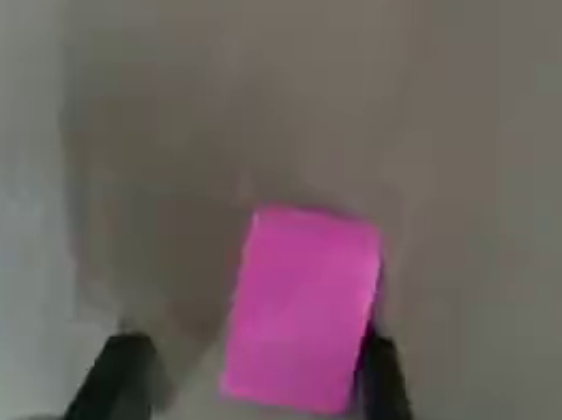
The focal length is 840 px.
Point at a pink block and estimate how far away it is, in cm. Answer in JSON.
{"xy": [299, 309], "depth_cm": 14.2}
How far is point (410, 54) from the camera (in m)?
0.14
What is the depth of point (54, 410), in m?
0.16
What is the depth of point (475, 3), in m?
0.14
